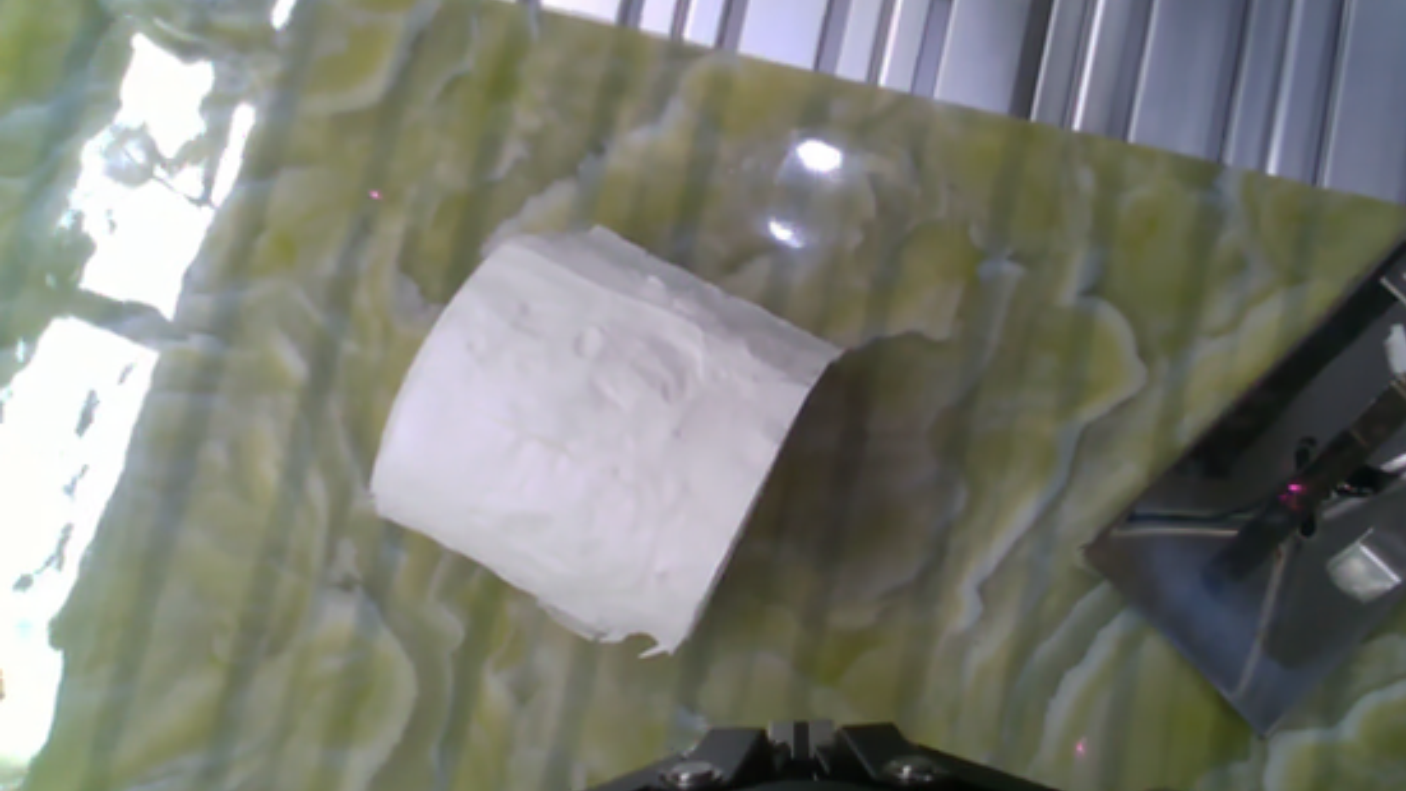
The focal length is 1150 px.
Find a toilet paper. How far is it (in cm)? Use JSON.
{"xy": [598, 404], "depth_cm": 33.9}
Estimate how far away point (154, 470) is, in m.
0.426
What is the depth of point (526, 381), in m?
0.339
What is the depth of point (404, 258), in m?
0.441
